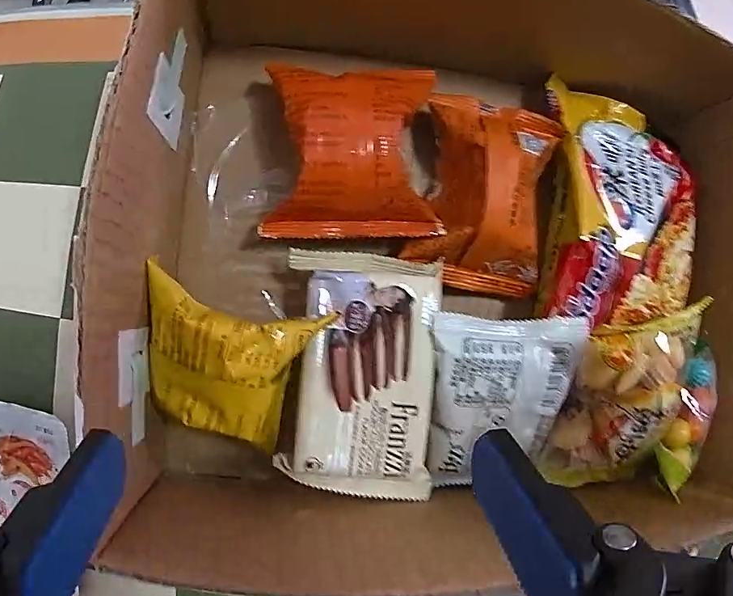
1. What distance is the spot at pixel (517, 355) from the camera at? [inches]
8.9
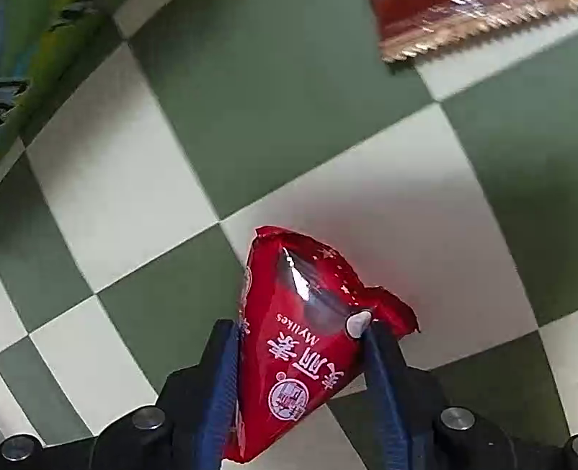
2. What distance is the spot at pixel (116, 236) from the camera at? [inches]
6.8
